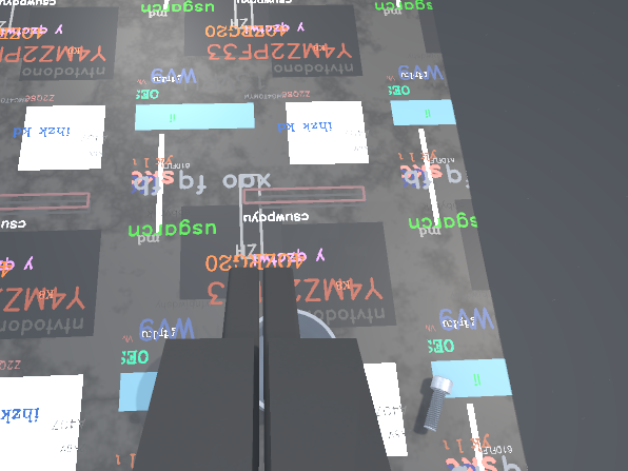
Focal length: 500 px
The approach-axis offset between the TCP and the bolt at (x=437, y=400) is 23 cm.
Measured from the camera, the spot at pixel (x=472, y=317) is 51 cm away.
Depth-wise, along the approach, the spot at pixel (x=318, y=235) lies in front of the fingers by 36 cm.
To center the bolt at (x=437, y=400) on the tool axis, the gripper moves 17 cm right and 29 cm down.
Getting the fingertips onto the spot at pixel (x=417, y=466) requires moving 15 cm right, 33 cm down and 20 cm forward.
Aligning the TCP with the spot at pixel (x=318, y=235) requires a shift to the right.
